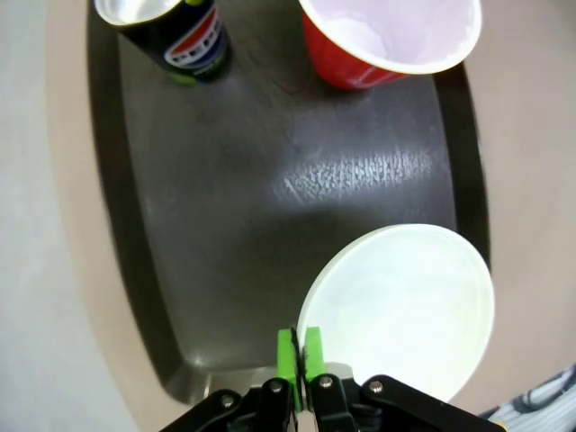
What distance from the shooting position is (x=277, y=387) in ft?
0.31

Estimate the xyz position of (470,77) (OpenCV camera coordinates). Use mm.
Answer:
(169, -130, 237)

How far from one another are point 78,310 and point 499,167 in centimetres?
40.4

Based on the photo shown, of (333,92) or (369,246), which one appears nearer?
(369,246)

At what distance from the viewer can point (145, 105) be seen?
0.22 m

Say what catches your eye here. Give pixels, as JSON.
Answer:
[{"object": "can", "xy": [175, 37]}]

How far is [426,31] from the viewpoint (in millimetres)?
161

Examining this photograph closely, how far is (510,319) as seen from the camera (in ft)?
0.94

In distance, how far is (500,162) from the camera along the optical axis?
0.25 metres

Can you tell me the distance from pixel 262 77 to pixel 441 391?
0.23 m

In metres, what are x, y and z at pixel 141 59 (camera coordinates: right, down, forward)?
(-0.108, -0.126, 0.215)

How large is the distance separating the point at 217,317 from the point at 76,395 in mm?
199

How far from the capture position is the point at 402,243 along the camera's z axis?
0.14 m

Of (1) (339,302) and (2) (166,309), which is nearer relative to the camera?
(1) (339,302)

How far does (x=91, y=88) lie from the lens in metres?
0.21

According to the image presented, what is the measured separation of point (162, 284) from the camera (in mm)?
239

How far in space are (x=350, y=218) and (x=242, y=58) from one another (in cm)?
14.4

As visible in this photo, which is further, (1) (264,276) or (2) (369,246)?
(1) (264,276)
